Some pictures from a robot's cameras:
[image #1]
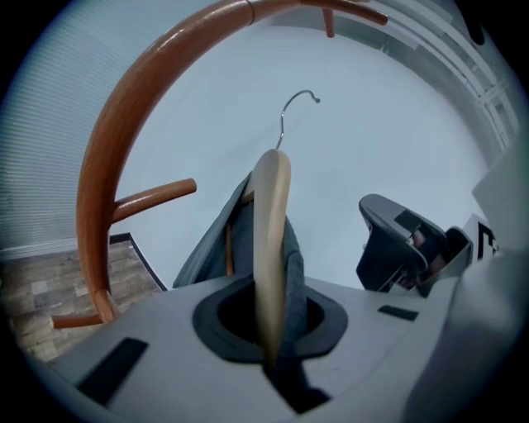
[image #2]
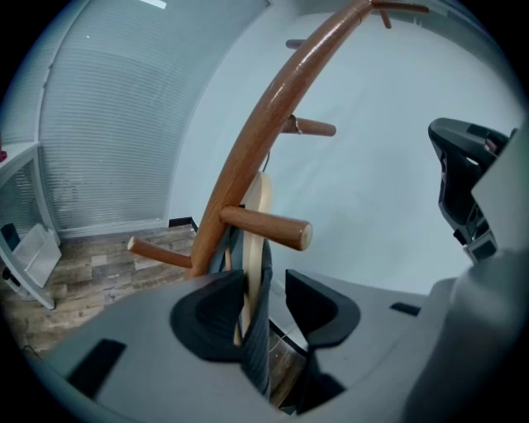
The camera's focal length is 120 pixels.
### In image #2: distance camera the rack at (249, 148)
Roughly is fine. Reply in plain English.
Roughly 3 in from the viewpoint.

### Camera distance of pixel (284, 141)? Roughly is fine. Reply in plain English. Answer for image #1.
It's roughly 18 in from the lens.

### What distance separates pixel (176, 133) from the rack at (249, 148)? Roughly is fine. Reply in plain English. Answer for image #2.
Roughly 32 in in a straight line.

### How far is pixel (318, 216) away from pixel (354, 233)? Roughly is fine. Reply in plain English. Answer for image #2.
~7 in

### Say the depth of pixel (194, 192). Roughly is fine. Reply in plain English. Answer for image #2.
It's about 34 in away.

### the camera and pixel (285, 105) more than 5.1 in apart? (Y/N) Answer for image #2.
N

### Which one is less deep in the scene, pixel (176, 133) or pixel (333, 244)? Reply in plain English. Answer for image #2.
Pixel (333, 244).

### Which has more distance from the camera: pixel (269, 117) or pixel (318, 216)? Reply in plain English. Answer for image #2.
It would be pixel (318, 216).

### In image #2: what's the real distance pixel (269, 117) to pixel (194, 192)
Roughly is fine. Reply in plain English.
Close to 38 in.

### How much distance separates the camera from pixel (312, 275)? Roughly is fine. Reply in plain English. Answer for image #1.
About 19 in.

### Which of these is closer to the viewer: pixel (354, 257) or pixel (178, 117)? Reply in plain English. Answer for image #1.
Pixel (354, 257) is closer.

